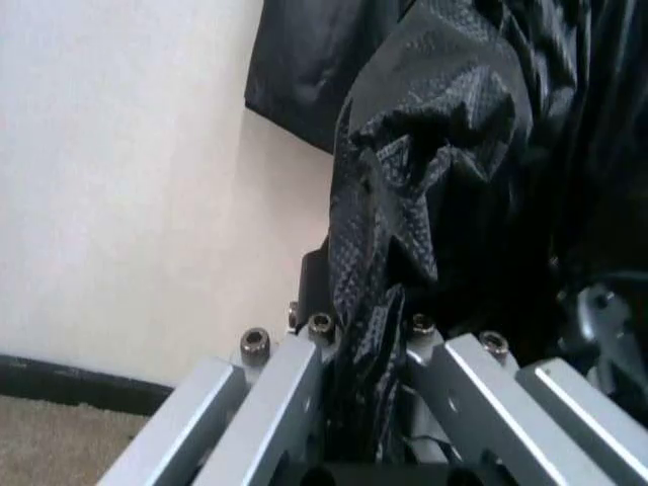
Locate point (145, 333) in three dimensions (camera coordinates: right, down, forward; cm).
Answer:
(-25.0, 9.1, 45.3)

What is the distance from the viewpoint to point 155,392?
0.489 m

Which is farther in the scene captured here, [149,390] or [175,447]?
[149,390]

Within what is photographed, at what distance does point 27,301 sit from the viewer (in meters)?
0.409

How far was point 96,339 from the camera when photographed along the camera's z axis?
446mm

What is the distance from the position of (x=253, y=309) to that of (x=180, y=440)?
0.407 m

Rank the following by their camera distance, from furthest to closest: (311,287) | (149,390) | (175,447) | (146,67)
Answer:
(149,390) → (146,67) → (311,287) → (175,447)

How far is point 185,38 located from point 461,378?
0.349 m

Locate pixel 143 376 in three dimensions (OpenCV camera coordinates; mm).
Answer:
(-269, 144, 481)

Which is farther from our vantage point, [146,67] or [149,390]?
[149,390]

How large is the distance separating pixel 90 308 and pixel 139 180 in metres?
0.161

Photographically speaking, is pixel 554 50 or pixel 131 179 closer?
pixel 554 50

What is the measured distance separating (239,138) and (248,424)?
335 mm

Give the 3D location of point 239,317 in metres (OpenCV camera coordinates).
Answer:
(-0.120, 0.075, 0.464)

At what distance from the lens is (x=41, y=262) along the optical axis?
39.2cm

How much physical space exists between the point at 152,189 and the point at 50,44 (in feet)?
0.442

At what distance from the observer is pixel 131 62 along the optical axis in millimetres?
324

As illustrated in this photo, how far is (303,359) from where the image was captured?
81mm

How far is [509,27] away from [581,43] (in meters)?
0.034

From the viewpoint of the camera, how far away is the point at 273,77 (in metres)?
0.303

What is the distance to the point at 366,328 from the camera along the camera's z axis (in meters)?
0.090

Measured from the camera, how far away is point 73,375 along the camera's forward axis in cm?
45.6

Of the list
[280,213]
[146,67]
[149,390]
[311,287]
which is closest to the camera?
[311,287]
